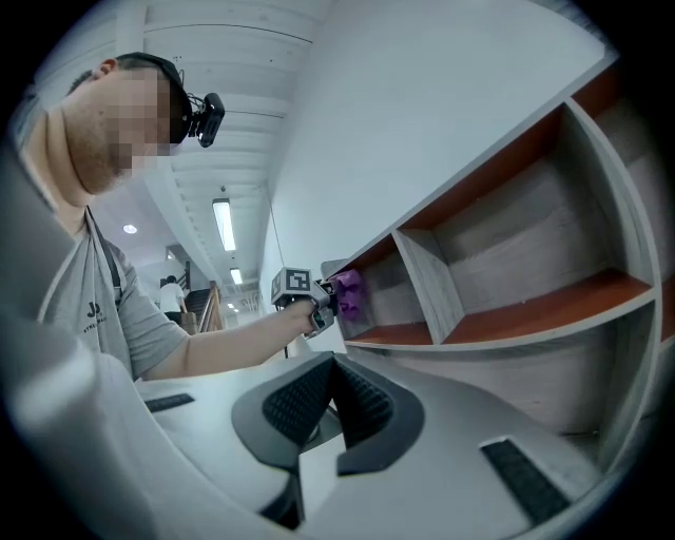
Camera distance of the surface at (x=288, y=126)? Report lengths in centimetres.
102.0 centimeters.
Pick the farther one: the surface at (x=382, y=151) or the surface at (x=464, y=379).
The surface at (x=382, y=151).
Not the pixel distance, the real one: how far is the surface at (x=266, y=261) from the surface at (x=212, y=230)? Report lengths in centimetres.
109.9 centimeters.
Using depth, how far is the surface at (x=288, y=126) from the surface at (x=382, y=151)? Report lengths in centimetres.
115.9 centimeters.
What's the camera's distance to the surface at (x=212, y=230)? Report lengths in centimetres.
218.9 centimeters.
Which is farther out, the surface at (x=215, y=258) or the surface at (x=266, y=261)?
The surface at (x=215, y=258).
